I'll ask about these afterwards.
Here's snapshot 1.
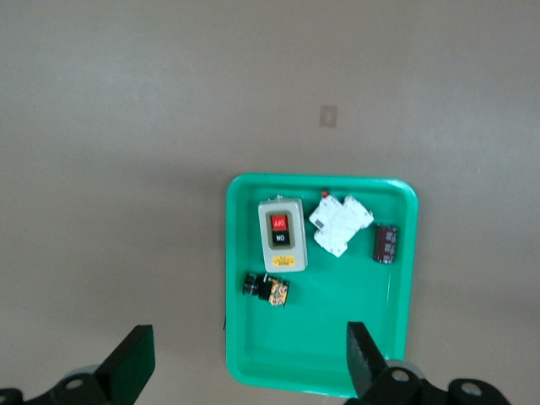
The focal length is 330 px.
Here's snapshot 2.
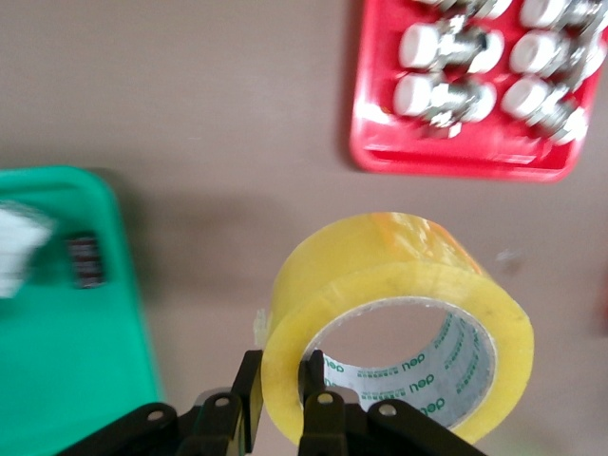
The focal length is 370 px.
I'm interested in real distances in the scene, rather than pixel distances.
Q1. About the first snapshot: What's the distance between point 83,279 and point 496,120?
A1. 682 millimeters.

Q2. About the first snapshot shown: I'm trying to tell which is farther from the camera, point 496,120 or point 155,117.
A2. Point 155,117.

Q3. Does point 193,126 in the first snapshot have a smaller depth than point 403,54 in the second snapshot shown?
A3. No.

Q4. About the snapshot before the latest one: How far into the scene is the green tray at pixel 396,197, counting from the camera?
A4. 445 millimeters.

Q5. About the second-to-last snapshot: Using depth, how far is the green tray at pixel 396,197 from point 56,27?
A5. 572 millimeters.

